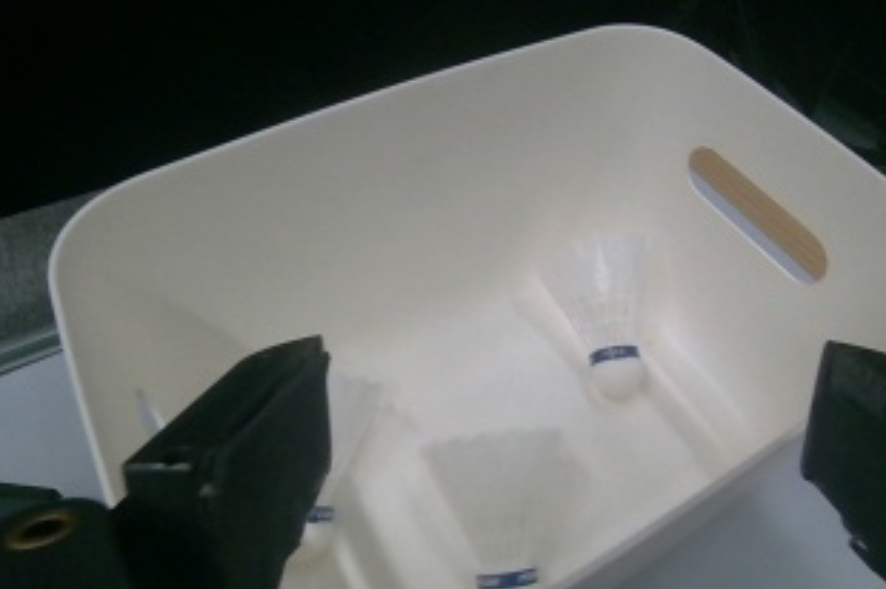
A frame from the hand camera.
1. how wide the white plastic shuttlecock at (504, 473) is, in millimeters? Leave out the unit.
55
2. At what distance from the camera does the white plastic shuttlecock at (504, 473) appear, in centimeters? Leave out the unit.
30.5
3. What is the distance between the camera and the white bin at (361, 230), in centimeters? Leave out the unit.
27.7
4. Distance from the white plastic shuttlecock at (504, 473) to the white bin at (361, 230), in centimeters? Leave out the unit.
13.4
